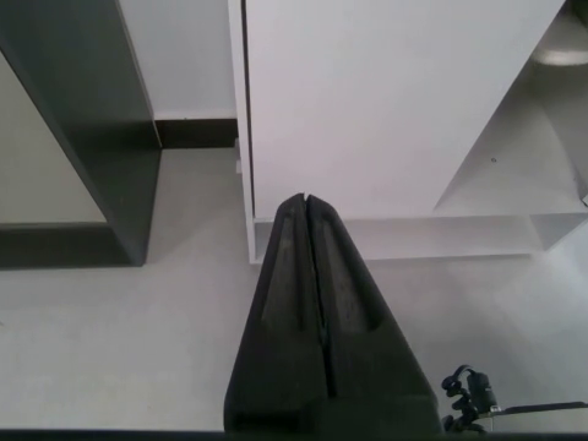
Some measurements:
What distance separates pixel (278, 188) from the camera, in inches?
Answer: 21.3
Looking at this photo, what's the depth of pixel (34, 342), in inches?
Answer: 24.8
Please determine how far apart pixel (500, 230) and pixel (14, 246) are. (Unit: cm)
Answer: 87.0
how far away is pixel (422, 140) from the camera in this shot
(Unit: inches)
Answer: 19.1
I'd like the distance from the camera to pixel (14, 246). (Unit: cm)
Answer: 68.0
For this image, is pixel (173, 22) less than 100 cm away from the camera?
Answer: Yes
